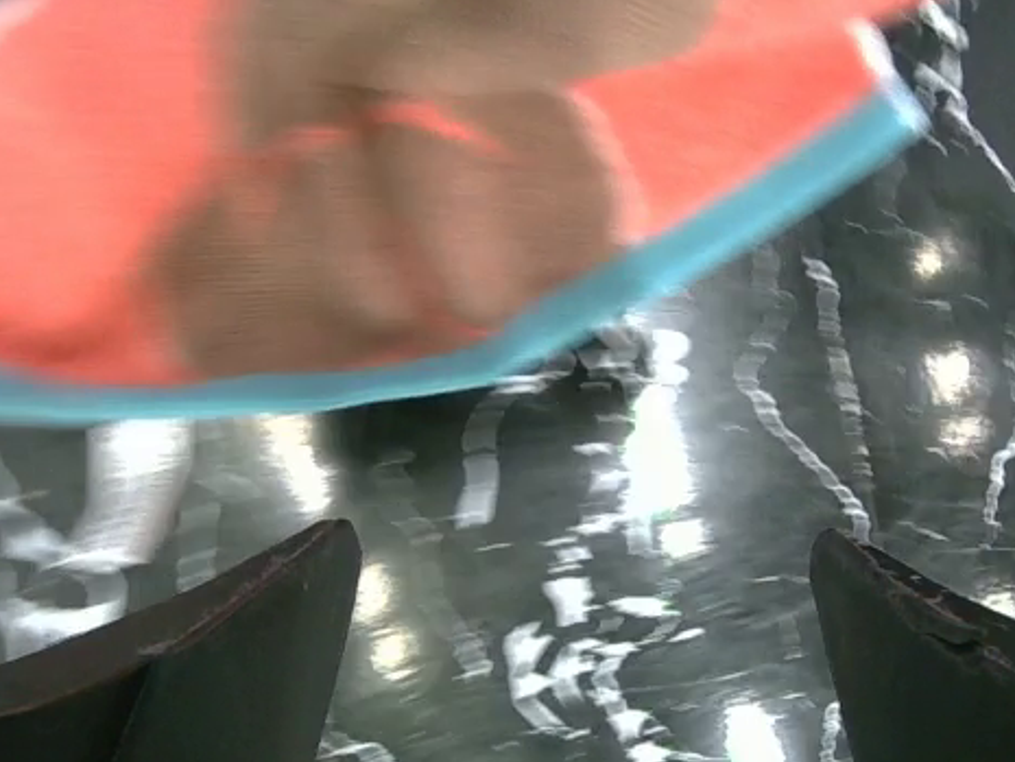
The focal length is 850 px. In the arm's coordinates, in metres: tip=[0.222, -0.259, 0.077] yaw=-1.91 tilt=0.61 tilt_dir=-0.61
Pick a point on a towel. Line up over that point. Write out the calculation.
Towel: at (239, 162)
Going straight down, the gripper lands at: (536, 446)
Error right in the picture ≈ -0.062 m
Error up in the picture ≈ 0.066 m
Picture right, in the arm's axes = (cos(yaw), sin(yaw)) = (cos(-1.91), sin(-1.91)) = (-0.333, -0.943)
Picture up, in the arm's axes = (-sin(yaw), cos(yaw)) = (0.943, -0.333)
Move = error right * picture right + error up * picture up = -0.062 * (-0.333, -0.943) + 0.066 * (0.943, -0.333) = (0.083, 0.036) m
New position = tip + move = (0.222, -0.259) + (0.083, 0.036) = (0.305, -0.223) m
Length of the move = sqrt(0.083^2 + 0.036^2) = 0.090 m
Already lined up (within 0.02 m)? 0.090 >= 0.02, so no
